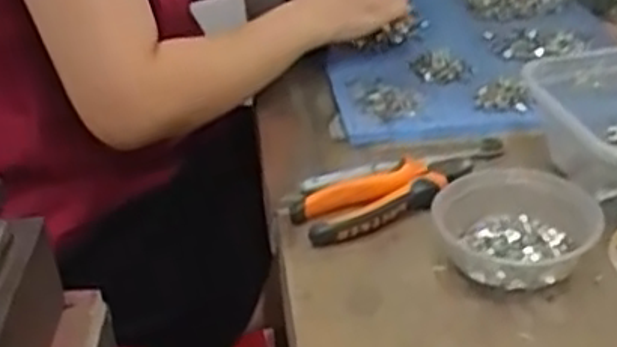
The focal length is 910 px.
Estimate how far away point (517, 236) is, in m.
0.621
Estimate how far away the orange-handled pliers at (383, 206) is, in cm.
70.7
